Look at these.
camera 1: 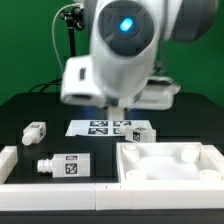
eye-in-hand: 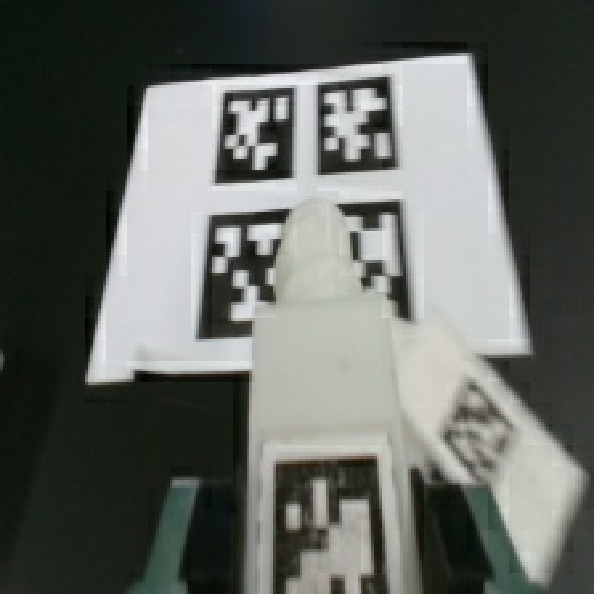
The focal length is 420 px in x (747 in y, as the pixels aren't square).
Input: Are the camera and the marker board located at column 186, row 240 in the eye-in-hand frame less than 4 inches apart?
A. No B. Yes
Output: A
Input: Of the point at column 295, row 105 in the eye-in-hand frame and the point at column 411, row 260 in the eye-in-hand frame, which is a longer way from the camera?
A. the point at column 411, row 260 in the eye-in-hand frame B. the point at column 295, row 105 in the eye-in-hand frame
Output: B
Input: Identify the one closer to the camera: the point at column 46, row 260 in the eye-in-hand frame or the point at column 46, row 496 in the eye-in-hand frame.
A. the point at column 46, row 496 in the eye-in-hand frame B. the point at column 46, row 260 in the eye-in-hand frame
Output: A
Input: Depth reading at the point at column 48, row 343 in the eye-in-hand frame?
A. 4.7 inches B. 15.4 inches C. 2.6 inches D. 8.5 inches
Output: D
